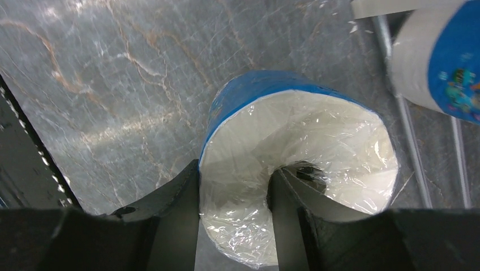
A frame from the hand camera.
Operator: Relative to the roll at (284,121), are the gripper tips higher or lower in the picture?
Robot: lower
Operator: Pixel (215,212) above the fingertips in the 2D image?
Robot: no
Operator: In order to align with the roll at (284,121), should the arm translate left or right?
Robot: right
